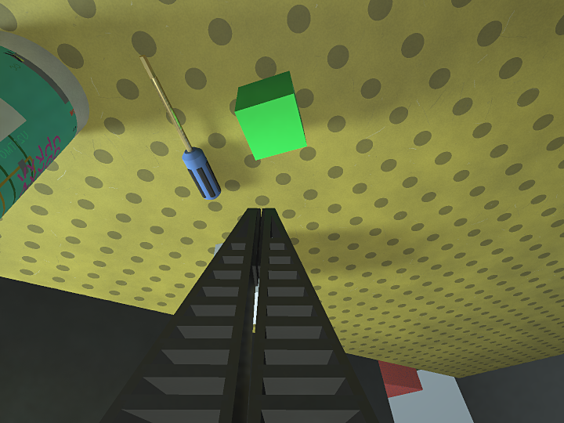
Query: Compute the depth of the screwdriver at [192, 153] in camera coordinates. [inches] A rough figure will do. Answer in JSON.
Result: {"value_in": 7}
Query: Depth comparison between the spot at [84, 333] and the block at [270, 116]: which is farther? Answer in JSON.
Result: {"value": "spot at [84, 333]"}
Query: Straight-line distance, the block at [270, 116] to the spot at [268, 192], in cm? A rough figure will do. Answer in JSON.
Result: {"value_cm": 8}
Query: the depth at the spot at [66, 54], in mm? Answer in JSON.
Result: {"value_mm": 134}
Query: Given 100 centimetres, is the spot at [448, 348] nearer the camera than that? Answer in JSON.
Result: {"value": true}
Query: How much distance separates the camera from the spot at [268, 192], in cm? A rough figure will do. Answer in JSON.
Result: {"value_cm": 21}
